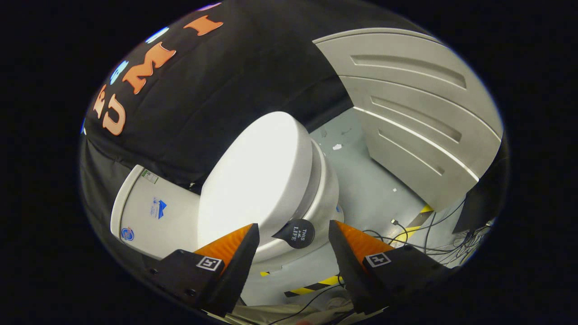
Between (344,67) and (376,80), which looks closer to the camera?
(376,80)

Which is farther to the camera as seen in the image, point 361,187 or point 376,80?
point 361,187

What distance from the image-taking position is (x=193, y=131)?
2.599ft

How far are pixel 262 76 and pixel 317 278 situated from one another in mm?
1190

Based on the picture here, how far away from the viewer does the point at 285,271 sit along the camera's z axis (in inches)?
19.59

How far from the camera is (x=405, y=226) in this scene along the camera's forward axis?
1.291 feet

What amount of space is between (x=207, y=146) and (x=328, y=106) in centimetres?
96.8

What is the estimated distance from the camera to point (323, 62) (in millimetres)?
710

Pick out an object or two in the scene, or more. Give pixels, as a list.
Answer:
- closed toilet lid [257, 176]

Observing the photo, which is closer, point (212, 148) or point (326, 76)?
point (326, 76)

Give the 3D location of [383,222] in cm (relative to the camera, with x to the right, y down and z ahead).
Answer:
(34.7, 24.1, 45.9)

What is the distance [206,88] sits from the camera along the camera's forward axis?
62.0 centimetres

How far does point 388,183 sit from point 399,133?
1.043 ft

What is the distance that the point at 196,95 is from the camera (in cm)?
62.2

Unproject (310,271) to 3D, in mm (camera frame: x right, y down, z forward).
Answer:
(72, 477, 457)

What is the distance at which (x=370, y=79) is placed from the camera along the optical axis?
0.24m

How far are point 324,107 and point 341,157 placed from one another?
0.54 meters

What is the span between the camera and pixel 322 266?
0.45 meters
